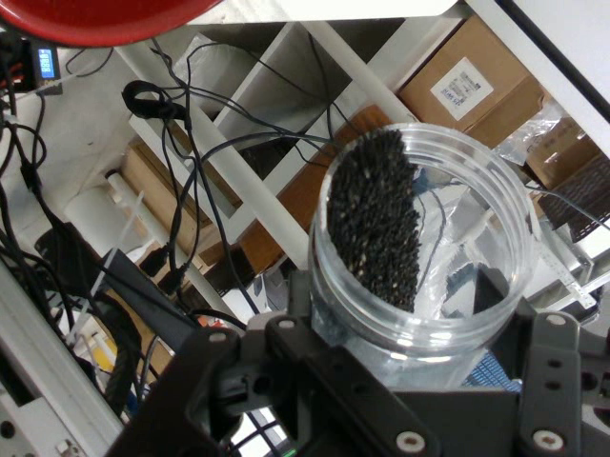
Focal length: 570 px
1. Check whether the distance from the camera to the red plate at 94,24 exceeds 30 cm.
No
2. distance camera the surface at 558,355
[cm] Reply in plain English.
12.4 cm, roughly.
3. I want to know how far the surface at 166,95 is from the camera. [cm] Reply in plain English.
The surface at 166,95 sits about 65.5 cm away.
